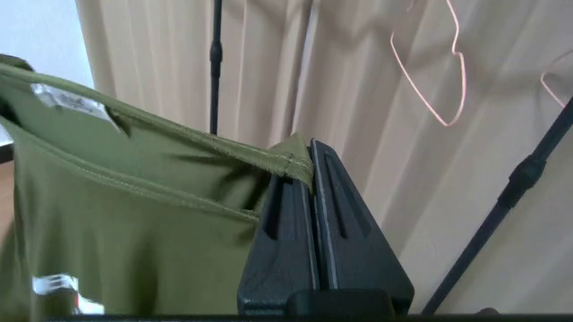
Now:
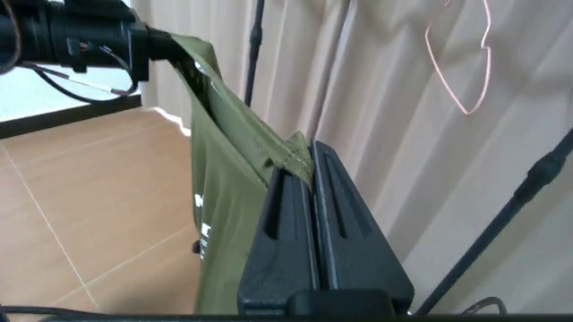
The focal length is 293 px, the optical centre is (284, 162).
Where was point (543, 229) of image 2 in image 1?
[524, 226]
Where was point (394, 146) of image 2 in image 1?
[370, 155]
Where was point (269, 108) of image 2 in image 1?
[238, 127]
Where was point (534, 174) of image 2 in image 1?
[516, 179]
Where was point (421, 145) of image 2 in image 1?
[397, 152]
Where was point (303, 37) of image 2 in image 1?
[265, 50]
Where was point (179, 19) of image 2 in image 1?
[134, 38]
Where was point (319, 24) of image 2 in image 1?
[281, 36]
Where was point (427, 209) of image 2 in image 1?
[409, 216]
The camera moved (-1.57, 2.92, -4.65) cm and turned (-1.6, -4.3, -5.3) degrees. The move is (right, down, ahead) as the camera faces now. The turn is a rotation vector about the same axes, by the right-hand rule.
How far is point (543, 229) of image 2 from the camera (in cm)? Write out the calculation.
In image 1: (524, 226)
Lens distortion: small
Without the rotation = (524, 226) rotated by (1.6, 4.3, 5.3) degrees = (554, 246)
Disparity in y = 246 − 229 = 17 px
Pixels from centre = 246 − 162 = 84 px
Depth = (focal length × move down − pixels from centre × move ahead) / disparity = (293 × 2.92 − 84 × (-4.65)) / 17 = (855.56 − (-390.6)) / 17 = 1246.16 / 17 = 73.3 cm
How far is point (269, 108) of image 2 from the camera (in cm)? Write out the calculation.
In image 1: (238, 127)
Lens distortion: small
Without the rotation = (238, 127) rotated by (1.6, 4.3, 5.3) degrees = (264, 116)
Disparity in y = 116 − 108 = 8 px, too small to triangulate
Estimated depth ≈ 104.4 cm
